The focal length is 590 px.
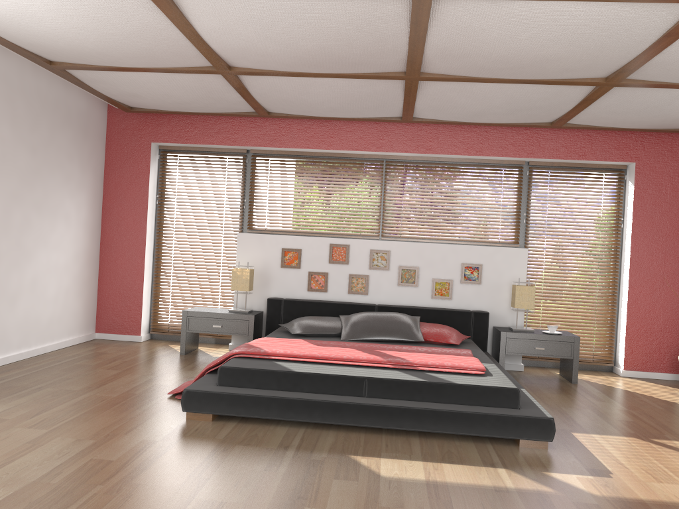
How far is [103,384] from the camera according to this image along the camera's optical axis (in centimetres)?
430

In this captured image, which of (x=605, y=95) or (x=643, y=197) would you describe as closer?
(x=605, y=95)

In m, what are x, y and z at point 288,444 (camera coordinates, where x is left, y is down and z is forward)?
(0.28, 1.03, 3.20)

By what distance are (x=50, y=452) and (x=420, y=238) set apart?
13.5ft

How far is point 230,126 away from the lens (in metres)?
6.10

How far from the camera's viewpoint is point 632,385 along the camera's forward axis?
535cm

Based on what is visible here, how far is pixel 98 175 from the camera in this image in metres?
6.11

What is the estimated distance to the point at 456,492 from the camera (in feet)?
8.77

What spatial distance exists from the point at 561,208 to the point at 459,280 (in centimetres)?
131

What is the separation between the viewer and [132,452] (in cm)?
295

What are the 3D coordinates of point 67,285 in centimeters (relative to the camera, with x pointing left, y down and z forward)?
(261, 30, 565)

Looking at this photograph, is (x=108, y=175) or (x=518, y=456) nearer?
(x=518, y=456)

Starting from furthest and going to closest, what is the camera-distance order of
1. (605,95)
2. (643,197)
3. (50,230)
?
(643,197) > (50,230) > (605,95)

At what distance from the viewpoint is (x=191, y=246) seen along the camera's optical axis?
6384 mm

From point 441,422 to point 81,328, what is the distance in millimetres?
4095

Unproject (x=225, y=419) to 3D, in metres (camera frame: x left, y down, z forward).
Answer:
(0.70, 1.01, 3.60)

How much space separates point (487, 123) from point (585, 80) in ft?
4.85

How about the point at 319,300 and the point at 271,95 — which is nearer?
the point at 271,95

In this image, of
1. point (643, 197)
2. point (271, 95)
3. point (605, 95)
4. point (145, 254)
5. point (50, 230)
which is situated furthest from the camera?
point (145, 254)

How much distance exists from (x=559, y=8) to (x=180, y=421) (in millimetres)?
3090

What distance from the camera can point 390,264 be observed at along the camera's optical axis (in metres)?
5.86

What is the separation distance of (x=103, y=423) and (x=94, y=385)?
3.16 ft

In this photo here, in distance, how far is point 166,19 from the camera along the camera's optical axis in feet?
11.3
